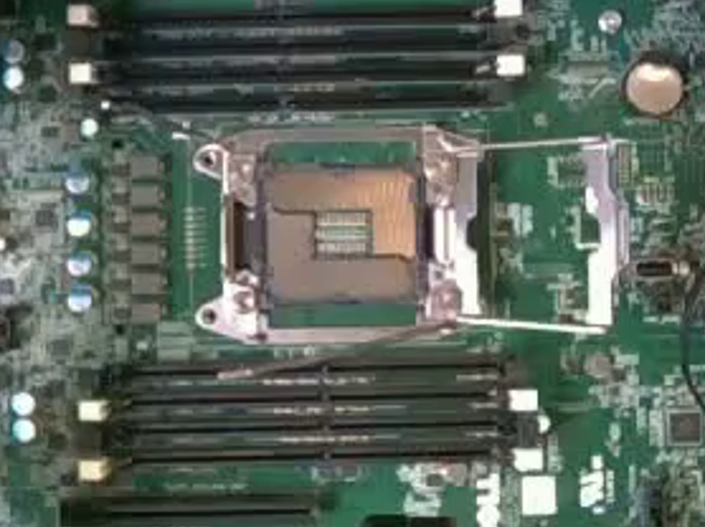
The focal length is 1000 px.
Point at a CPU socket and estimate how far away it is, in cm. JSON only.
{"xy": [348, 249], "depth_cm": 35.6}
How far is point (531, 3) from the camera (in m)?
0.360
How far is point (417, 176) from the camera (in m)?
0.356
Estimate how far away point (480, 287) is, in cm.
34.6
